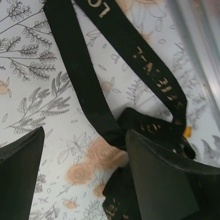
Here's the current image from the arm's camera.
Quick check: fingertips to the black ribbon located at (85,78), along the approach axis, how far in mm? Roughly is fine.
Answer:
50
